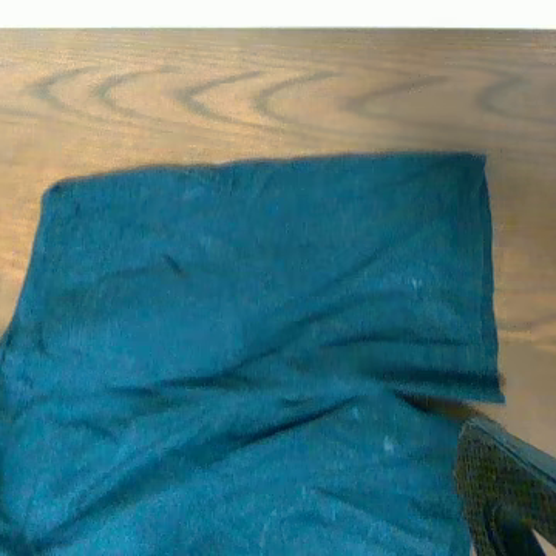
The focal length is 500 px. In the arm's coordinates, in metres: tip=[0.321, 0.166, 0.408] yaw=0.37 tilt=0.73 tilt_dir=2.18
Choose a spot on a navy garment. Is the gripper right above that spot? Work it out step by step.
Navy garment: at (257, 294)
Spot straight below the gripper: (295, 427)
Offset right in the image ≈ -0.034 m
Offset up in the image ≈ 0.132 m
Image right, in the arm's axes = (cos(yaw), sin(yaw)) = (cos(0.37), sin(0.37)) = (0.932, 0.362)
Image up, in the arm's axes = (-sin(yaw), cos(yaw)) = (-0.362, 0.932)
Move = offset right × image right + offset up × image up = -0.034 × (0.932, 0.362) + 0.132 × (-0.362, 0.932) = (-0.079, 0.111) m
Goal = tip + move = (0.321, 0.166) + (-0.079, 0.111) = (0.242, 0.277) m
Length of the move = √((-0.079)² + 0.111²) = 0.136 m
Lined up (within 0.02 m)? 0.136 ≥ 0.02, so no
